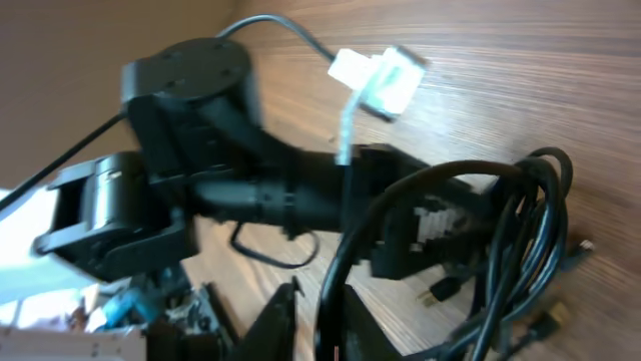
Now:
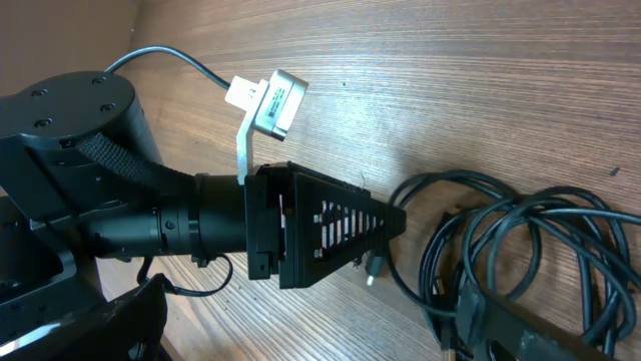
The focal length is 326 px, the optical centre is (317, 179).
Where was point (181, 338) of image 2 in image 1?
[241, 306]
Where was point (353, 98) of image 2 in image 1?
[456, 93]
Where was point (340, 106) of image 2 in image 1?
[439, 100]
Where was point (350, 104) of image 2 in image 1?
[451, 99]
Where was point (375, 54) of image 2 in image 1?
[488, 48]
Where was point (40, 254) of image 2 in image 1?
[158, 205]
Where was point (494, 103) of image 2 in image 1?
[640, 114]
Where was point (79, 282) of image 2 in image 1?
[184, 236]
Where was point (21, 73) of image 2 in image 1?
[133, 43]
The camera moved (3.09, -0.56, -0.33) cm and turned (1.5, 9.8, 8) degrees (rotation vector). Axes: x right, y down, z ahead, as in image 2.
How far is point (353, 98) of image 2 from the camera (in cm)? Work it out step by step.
In image 1: (456, 93)
Lens distortion: small
Corrected for the turn = (456, 93) rotated by (-1.5, -9.8, -8) degrees = (382, 93)
Parallax in x = 382 - 353 = 29 px
Pixels from centre = 382 - 317 = 65 px
Depth = (focal length × move right - pixels from centre × move ahead) / parallax = (326 × 3.09 - 65 × (-0.33)) / 29 = (1007.34 - (-21.45)) / 29 = 1028.79 / 29 = 35.5 cm
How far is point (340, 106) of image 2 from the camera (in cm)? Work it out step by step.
In image 1: (439, 100)
Lens distortion: small
Corrected for the turn = (439, 100) rotated by (-1.5, -9.8, -8) degrees = (368, 101)
Parallax in x = 368 - 340 = 28 px
Pixels from centre = 368 - 317 = 51 px
Depth = (focal length × move right - pixels from centre × move ahead) / parallax = (326 × 3.09 - 51 × (-0.33)) / 28 = (1007.34 - (-16.83)) / 28 = 1024.17 / 28 = 36.6 cm
